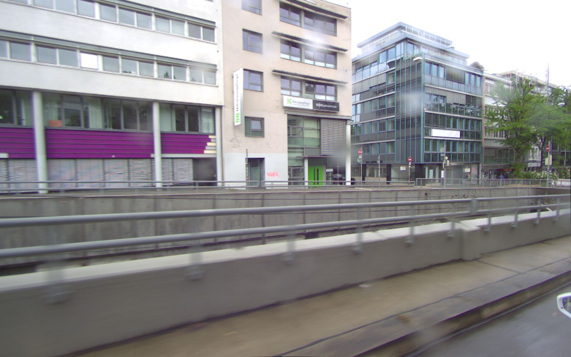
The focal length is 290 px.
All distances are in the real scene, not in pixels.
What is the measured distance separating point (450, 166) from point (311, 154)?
22988 millimetres

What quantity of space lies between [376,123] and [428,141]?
7.80 meters

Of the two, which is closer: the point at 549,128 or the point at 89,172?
the point at 89,172

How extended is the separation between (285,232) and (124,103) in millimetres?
17095

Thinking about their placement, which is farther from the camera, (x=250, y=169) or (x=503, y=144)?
(x=503, y=144)

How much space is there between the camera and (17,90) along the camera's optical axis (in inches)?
699

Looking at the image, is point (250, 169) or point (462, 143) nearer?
point (250, 169)

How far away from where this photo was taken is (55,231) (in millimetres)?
8458

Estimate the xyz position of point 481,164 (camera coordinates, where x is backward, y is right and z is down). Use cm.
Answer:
(-4526, 3003, -235)

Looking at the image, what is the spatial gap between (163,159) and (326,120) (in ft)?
50.7

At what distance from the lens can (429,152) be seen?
37.4 metres

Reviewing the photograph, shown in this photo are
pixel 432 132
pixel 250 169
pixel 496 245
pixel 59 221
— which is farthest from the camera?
pixel 432 132

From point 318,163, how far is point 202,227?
68.1ft

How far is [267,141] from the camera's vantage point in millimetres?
24913

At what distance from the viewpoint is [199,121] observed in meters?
22.9

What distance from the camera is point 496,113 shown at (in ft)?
138

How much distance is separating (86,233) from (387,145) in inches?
1528

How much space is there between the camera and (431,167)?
38.6 m

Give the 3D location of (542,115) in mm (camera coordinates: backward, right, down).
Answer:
(-42445, 36939, -9021)

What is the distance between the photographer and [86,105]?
22.4 metres

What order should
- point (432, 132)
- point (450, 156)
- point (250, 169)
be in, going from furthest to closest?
point (450, 156)
point (432, 132)
point (250, 169)

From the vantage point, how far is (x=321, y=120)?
2845 centimetres

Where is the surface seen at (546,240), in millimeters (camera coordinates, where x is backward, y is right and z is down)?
(-6141, 5433, 1214)
